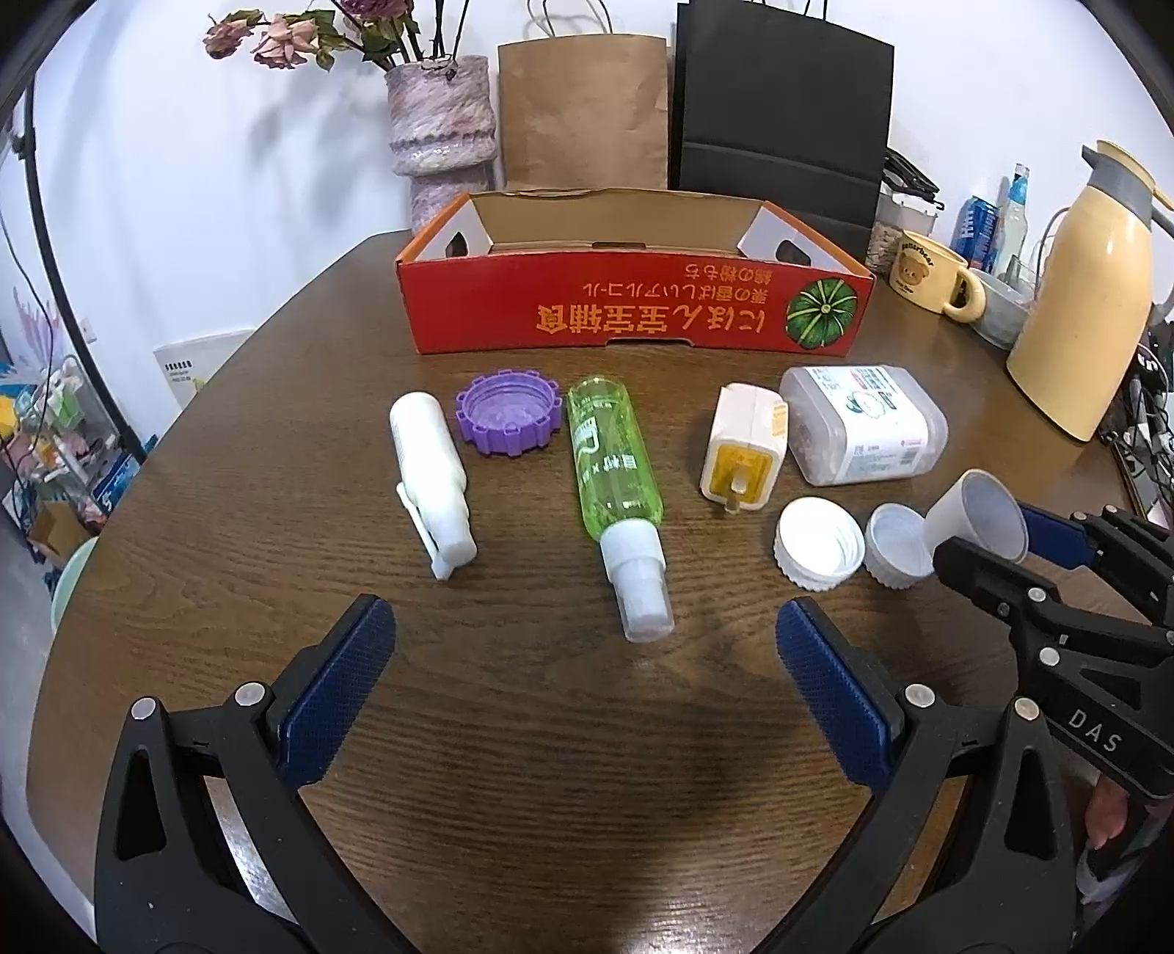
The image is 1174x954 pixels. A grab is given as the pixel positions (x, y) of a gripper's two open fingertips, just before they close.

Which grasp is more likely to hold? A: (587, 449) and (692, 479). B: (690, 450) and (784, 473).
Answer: B

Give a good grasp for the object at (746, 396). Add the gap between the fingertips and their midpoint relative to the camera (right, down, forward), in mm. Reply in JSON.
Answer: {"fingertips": [[679, 458], [790, 486]], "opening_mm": 55, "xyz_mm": [71, 3, 203]}

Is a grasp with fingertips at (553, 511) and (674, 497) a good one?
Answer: Yes

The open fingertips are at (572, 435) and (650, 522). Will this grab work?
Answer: No

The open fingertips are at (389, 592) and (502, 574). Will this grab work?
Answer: No

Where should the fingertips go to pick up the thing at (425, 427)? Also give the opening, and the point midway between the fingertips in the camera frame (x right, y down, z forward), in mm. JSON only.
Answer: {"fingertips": [[370, 474], [506, 485]], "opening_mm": 71, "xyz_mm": [-71, 7, 204]}

